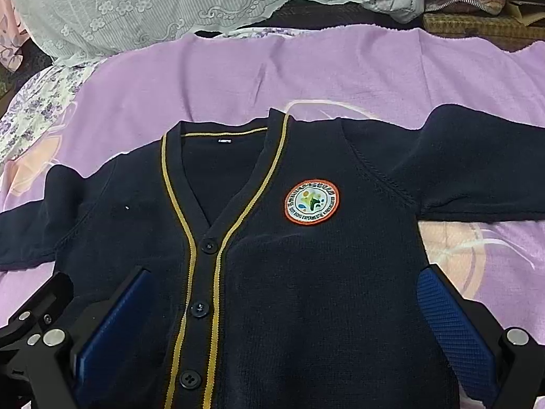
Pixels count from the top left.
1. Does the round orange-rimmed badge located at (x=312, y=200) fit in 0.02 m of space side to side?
no
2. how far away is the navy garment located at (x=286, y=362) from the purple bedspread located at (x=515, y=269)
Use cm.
18.2 cm
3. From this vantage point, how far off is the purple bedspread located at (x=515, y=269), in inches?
7.7 in
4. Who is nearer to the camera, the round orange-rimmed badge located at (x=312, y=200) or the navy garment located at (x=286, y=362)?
the navy garment
